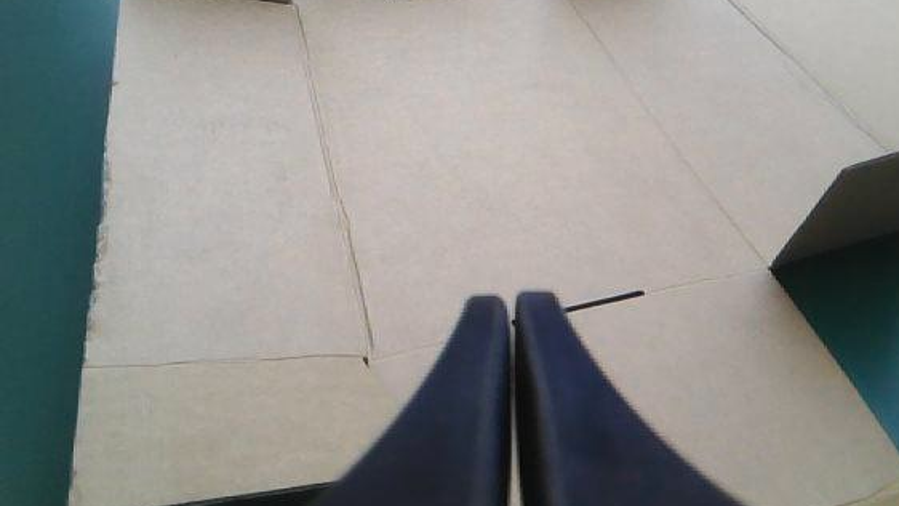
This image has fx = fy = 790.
(1) How far to the side of the end effector does the box seen at [480, 149] lie, in cm? Format: JSON Use signs: + is right.
Solution: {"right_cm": -1.2}
(2) Estimate how much forward motion is left before the fingertips draw level with the box seen at [480, 149]. Report lengths in cm. Format: JSON
Solution: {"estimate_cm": 28.6}
